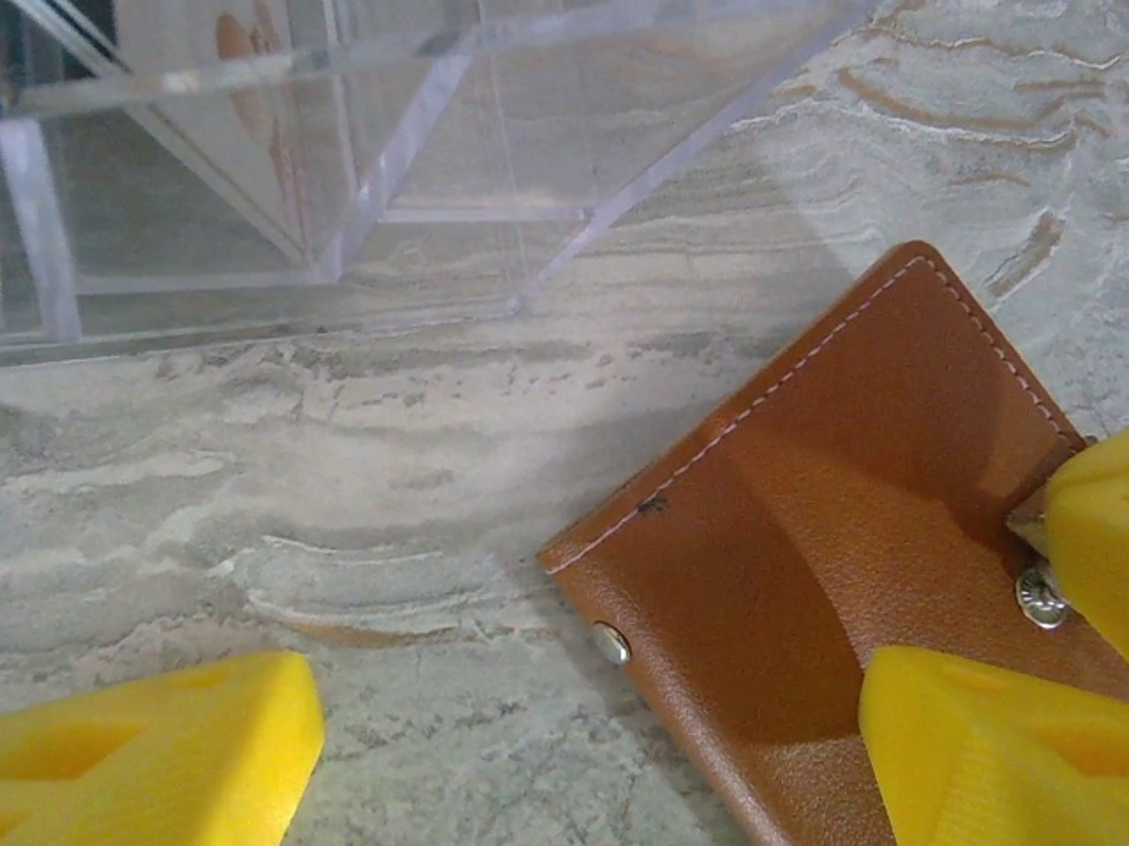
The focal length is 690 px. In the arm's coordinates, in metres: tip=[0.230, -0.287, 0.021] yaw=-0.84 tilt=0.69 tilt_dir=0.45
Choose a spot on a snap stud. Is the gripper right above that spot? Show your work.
Snap stud: pixel (613, 644)
Spot straight below the gripper: (570, 675)
Error right in the image ≈ 0.003 m
Error up in the image ≈ 0.005 m
Image right, in the arm's axes = (cos(yaw), sin(yaw)) = (cos(-0.84), sin(-0.84)) = (0.667, -0.745)
Image up, in the arm's axes = (-sin(yaw), cos(yaw)) = (0.745, 0.667)
Move = error right × image right + error up × image up = 0.003 × (0.667, -0.745) + 0.005 × (0.745, 0.667) = (0.006, 0.001) m
Target = tip + move = (0.230, -0.287) + (0.006, 0.001) = (0.236, -0.286) m
Distance to move = √(0.006² + 0.001²) = 0.006 m
Lined up (within 0.02 m)? 0.006 < 0.02, so yes
